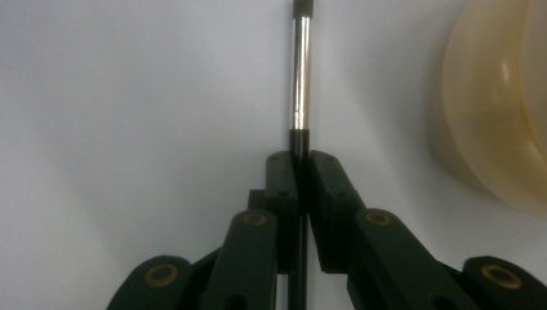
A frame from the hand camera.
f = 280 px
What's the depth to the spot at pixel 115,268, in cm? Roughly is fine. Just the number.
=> 11
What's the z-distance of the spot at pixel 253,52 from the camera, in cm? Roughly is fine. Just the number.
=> 11
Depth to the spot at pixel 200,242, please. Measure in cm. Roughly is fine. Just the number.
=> 11
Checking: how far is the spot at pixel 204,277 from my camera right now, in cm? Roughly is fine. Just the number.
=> 6
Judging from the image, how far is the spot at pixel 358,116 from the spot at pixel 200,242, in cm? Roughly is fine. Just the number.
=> 8
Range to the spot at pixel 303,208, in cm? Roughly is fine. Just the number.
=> 9
